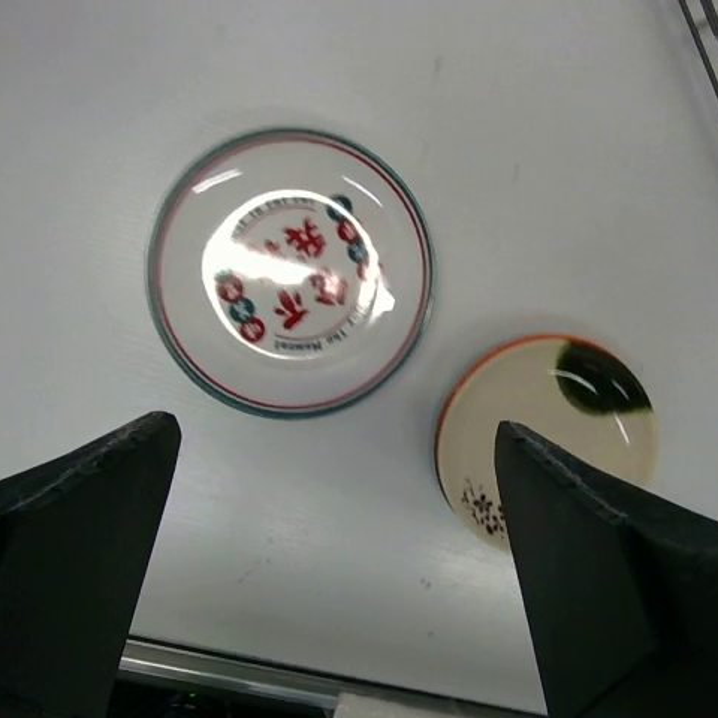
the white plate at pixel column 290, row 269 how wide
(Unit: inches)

7.0 in.

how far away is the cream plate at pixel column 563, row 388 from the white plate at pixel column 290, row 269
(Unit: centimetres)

20.4 cm.

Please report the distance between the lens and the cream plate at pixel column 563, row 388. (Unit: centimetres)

40.8 cm.

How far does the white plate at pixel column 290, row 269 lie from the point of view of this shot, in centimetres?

37.8 cm.

